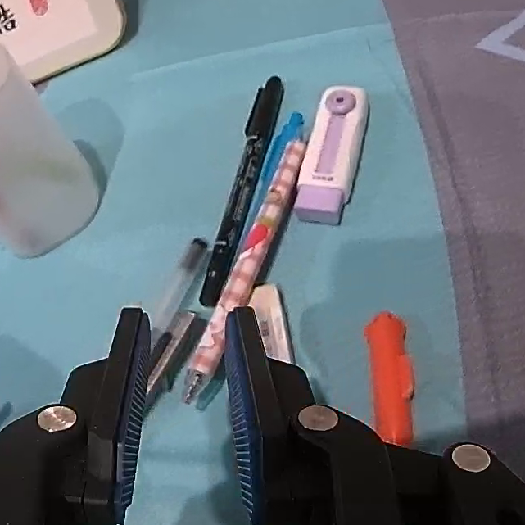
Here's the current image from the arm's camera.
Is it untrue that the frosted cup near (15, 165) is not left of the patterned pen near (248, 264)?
yes
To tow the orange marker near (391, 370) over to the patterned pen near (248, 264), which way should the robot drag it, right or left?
left
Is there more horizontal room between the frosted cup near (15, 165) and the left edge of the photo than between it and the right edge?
no
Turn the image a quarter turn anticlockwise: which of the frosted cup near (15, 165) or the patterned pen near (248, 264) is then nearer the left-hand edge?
the frosted cup
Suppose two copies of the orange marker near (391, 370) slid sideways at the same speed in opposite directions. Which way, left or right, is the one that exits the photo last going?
left
